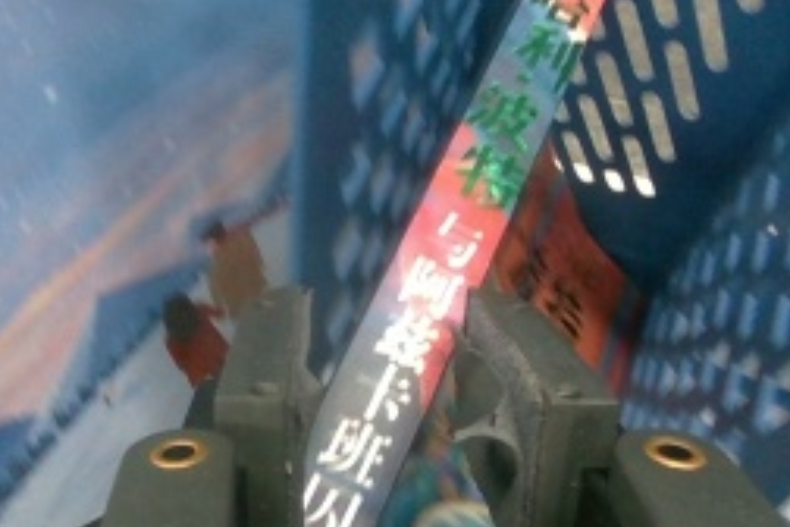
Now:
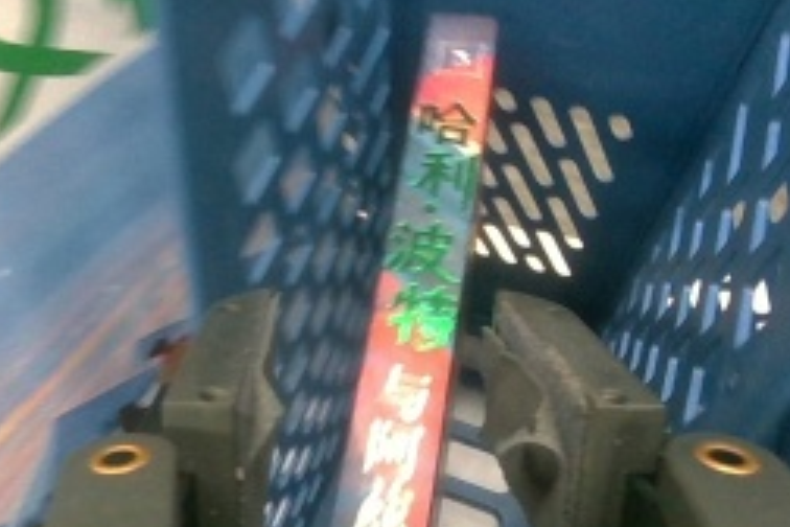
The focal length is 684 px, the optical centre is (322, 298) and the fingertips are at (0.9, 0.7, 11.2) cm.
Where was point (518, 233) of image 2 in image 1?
[601, 141]
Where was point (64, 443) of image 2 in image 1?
[106, 329]
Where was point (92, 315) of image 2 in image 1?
[147, 173]
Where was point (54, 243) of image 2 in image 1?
[114, 68]
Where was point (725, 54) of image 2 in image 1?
out of view
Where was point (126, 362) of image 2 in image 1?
[179, 242]
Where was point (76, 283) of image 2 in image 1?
[133, 127]
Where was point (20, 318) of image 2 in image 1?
[69, 157]
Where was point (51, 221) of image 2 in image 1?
[114, 37]
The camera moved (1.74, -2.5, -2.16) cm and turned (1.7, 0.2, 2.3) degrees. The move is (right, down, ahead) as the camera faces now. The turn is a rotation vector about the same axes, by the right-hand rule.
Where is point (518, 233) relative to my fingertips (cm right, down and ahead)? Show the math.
Same point in image 1: (601, 141)
Lens distortion: small
Without the rotation = (601, 141) rotated by (-1.7, -0.2, -2.3) degrees = (590, 152)
Disparity in y = 152 - 233 = -81 px
Pixels from centre = 152 - 298 = -146 px
Depth = (focal length · move down - pixels from centre · move ahead) / disparity = (684 · (-2.5) - (-146) · (-2.16)) / (-81) = (-1710 - 315.36) / (-81) = -2025.36 / (-81) = 25.0 cm
Right of the camera = (x - centre x) · depth / focal length = (518 - 322) · 25.0 / 684 = 7.2 cm
Down from the camera = (y - centre y) · depth / focal length = (233 - 298) · 25.0 / 684 = -2.4 cm
Offset = (right, down, depth) - fingertips = (7.2, -2.4, 25.0) - (0.9, 0.7, 11.2) = (6.3, -3.1, 13.8) cm
Between the fingers? no
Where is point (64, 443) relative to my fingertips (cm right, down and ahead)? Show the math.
Same point in image 1: (106, 329)
Lens distortion: small
Without the rotation = (106, 329) rotated by (-1.7, -0.2, -2.3) degrees = (105, 358)
Disparity in y = 358 - 443 = -85 px
Pixels from centre = 358 - 298 = 60 px
Depth = (focal length · move down - pixels from centre · move ahead) / disparity = (684 · (-2.5) - 60 · (-2.16)) / (-85) = (-1710 - (-129.6)) / (-85) = -1580.4 / (-85) = 18.6 cm
Right of the camera = (x - centre x) · depth / focal length = (64 - 322) · 18.6 / 684 = -7.0 cm
Down from the camera = (y - centre y) · depth / focal length = (443 - 298) · 18.6 / 684 = 3.9 cm
Offset = (right, down, depth) - fingertips = (-7.0, 3.9, 18.6) - (0.9, 0.7, 11.2) = (-7.9, 3.2, 7.4) cm
Between the fingers? no
